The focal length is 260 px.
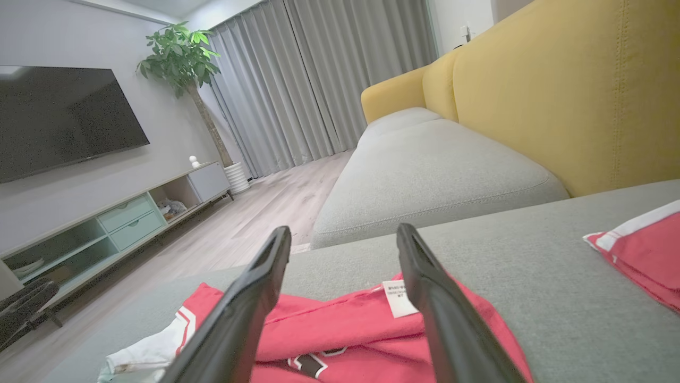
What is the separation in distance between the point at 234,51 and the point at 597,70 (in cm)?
399.8

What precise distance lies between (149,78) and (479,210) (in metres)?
3.538

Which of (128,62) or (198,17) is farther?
(198,17)

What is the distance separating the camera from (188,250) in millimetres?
1925

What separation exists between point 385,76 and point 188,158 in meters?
2.564

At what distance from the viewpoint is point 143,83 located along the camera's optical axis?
267.6 centimetres

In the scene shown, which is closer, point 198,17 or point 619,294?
point 619,294

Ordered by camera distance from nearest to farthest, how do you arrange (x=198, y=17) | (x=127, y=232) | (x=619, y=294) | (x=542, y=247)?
(x=619, y=294) < (x=542, y=247) < (x=127, y=232) < (x=198, y=17)

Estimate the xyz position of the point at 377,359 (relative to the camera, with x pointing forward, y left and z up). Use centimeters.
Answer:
(19.8, -2.8, -11.1)

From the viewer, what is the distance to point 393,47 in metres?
3.113

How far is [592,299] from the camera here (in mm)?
201

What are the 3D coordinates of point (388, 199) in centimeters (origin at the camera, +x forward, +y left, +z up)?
(61.1, -11.2, 3.2)

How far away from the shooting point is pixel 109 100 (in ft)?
7.316

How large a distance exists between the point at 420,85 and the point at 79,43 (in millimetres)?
3042

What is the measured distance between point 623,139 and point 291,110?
3.628 metres

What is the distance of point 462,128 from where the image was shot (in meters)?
1.041

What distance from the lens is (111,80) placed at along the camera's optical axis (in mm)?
2281

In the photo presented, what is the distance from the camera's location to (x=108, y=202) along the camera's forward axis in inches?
84.38

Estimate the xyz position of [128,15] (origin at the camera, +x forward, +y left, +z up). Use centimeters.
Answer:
(264.4, 224.6, 209.6)

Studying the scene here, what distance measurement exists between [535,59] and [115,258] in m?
2.429

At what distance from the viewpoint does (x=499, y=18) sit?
1.350 m

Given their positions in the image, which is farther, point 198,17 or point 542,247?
point 198,17

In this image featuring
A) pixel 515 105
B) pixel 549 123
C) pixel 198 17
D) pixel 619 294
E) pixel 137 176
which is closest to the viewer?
pixel 619 294
